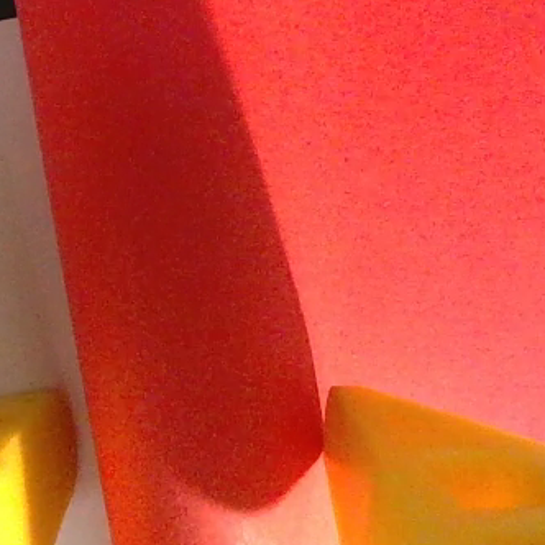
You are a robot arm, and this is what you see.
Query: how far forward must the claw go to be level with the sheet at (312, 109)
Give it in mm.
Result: 16 mm
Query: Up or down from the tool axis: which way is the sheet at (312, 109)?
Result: up
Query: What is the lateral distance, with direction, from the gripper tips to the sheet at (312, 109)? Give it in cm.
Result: right by 1.7 cm
